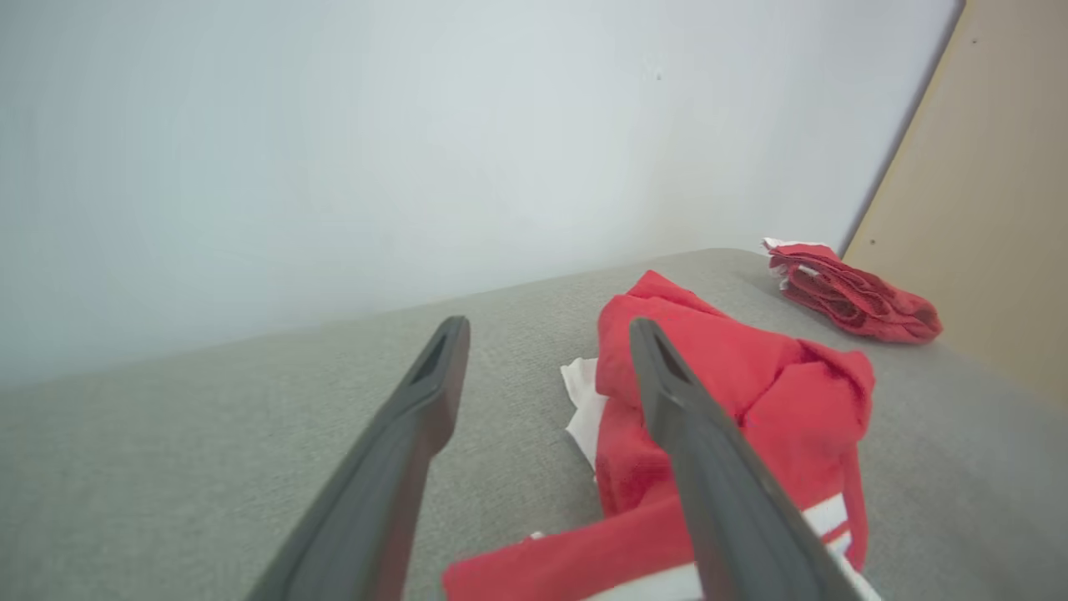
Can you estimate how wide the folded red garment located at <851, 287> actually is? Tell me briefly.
Approximately 5.6 centimetres.
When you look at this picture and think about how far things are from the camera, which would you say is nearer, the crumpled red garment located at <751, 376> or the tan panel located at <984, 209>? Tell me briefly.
the crumpled red garment
